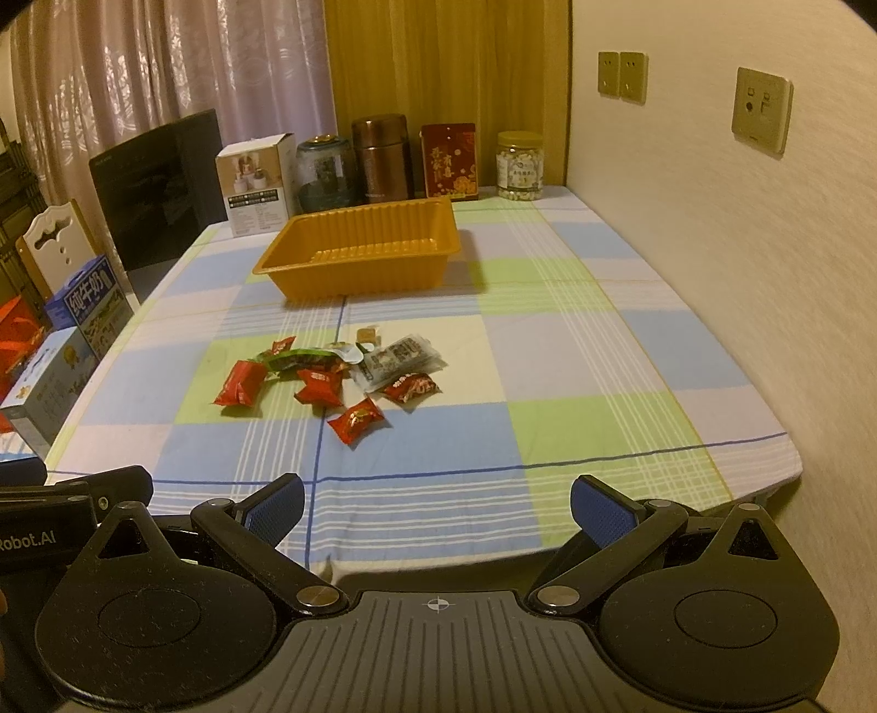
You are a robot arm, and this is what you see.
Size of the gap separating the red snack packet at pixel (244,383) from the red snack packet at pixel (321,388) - 39 millimeters
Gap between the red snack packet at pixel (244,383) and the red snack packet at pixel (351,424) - 93 millimeters
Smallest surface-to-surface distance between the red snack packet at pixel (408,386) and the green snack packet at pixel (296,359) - 55 millimeters
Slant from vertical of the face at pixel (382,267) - 20 degrees
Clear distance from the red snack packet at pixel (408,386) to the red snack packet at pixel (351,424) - 19 millimeters
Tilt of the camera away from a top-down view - 50 degrees
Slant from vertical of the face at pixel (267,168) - 0 degrees
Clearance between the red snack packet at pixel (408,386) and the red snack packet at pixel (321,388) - 40 millimeters
